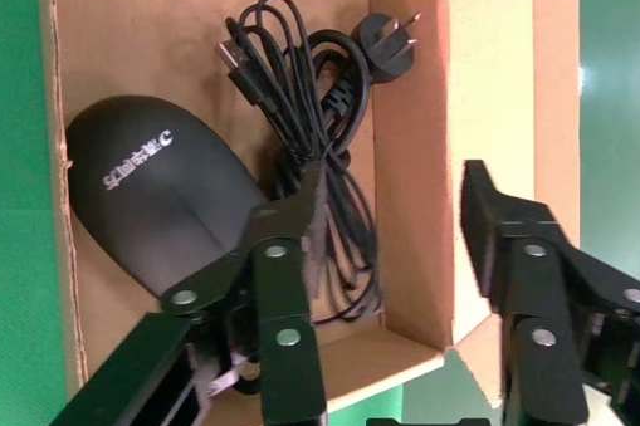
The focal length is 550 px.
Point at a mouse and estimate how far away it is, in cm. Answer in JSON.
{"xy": [166, 194], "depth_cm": 20.9}
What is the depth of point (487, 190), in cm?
14.3
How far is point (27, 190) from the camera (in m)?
0.197
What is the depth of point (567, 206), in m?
0.419
